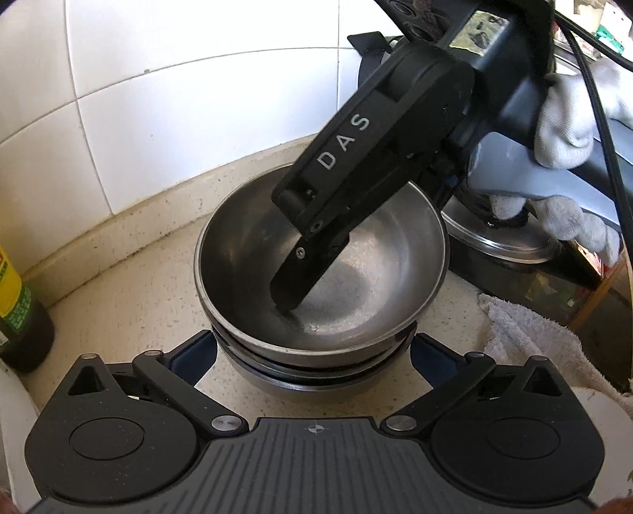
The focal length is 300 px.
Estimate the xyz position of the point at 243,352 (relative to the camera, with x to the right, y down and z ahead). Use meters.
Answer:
(-0.027, 0.033, 0.108)

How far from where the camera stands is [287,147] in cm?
35.5

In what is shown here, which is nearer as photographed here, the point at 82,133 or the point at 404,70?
the point at 404,70

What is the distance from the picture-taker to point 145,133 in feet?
0.764

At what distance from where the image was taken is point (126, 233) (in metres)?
0.253

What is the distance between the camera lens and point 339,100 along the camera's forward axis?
0.387m

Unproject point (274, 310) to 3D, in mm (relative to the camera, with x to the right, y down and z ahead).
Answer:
(-20, 23, 149)

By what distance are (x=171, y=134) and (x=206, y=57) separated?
0.288ft

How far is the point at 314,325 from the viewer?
0.149 m

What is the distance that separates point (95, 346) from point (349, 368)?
0.669ft

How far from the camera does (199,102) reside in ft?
0.841

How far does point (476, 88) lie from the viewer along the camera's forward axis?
8.9 cm

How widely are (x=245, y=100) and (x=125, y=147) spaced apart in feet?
0.469

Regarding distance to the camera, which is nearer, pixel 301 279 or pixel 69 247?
pixel 301 279

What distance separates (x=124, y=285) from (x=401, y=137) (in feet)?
0.844

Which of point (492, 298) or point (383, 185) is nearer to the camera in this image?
point (383, 185)

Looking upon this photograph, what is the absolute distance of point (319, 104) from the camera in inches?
14.46
